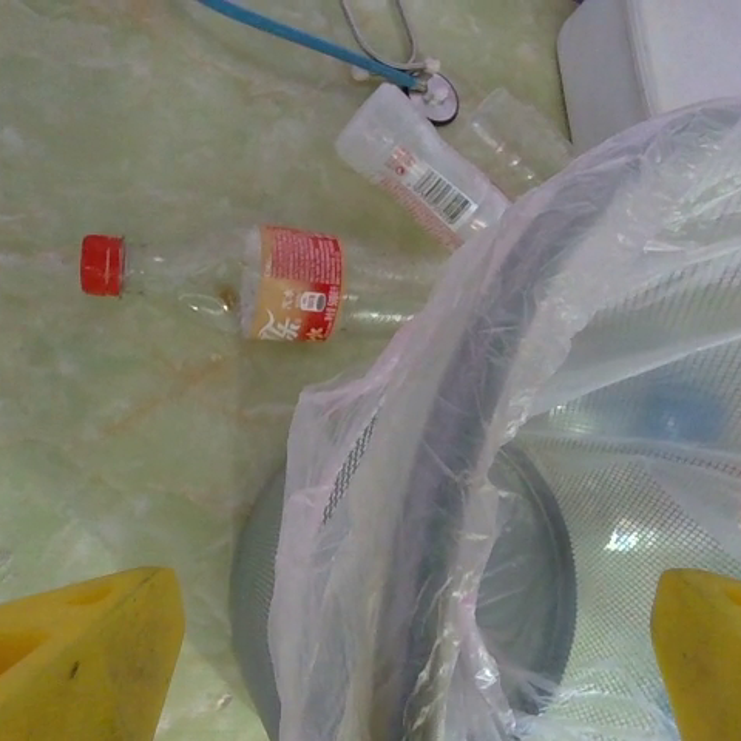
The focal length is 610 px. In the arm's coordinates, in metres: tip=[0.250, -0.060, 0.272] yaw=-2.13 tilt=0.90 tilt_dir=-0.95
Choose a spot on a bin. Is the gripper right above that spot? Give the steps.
Bin: at (425, 463)
Spot straight below the gripper: (416, 559)
Error right in the image ~ -0.007 m
Error up in the image ~ 0.012 m
Image right, in the arm's axes = (cos(yaw), sin(yaw)) = (cos(-2.13), sin(-2.13)) = (-0.531, -0.848)
Image up, in the arm's axes = (-sin(yaw), cos(yaw)) = (0.848, -0.531)
Move = error right * image right + error up * image up = -0.007 * (-0.531, -0.848) + 0.012 * (0.848, -0.531) = (0.014, 0.000) m
Target = tip + move = (0.250, -0.060) + (0.014, 0.000) = (0.264, -0.060) m
Distance to move = sqrt(0.014**2 + 0.000**2) = 0.014 m
Lined up (within 0.02 m)? 0.014 < 0.02, so yes
